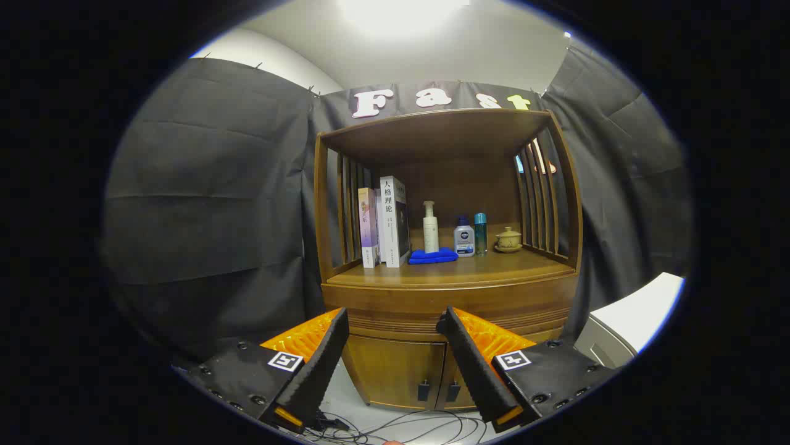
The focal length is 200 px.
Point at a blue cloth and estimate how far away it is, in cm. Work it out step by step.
Location: (445, 255)
Edge pixels: (410, 257), (457, 254)
Span in the image = √((457 − 410)² + (257 − 254)²) = 47 px
Physical span ≈ 12.8 cm
Distance from the camera = focal length × physical span ÷ span in the image = 200 × 12.8 ÷ 47 = 54.5 cm
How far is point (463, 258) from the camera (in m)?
0.560
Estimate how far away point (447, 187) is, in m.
0.683
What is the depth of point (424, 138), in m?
0.484
